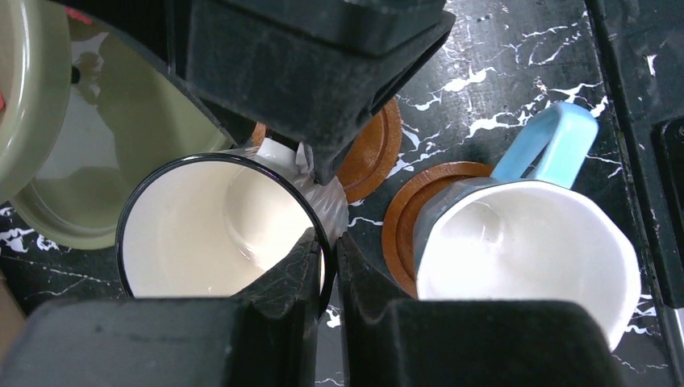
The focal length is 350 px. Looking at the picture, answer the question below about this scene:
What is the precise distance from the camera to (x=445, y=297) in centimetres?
14.8

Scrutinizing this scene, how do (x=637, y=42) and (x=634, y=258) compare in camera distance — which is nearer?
(x=634, y=258)

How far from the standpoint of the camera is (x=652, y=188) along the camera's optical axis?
0.764 feet

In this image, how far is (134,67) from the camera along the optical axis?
0.281m

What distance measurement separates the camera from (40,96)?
138 mm

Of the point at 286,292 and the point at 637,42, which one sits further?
the point at 637,42

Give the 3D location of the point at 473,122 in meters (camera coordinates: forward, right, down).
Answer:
(0.245, 0.097, -0.052)

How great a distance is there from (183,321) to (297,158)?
4.29 inches

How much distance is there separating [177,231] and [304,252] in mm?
75

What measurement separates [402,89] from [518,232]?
124mm

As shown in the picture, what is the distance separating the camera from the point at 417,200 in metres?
0.248

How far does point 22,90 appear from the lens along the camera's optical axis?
0.136m

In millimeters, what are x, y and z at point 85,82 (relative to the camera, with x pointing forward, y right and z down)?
(288, -210, -96)

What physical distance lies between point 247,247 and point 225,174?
1.59 inches

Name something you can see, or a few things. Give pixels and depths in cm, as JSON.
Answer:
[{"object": "white mug", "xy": [210, 234], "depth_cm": 17.1}, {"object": "light-blue mug", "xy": [524, 250], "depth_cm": 20.5}]

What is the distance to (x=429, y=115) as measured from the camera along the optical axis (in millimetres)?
249

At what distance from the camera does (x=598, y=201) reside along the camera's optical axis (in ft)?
0.777

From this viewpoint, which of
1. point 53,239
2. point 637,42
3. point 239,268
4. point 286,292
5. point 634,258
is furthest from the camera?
point 53,239
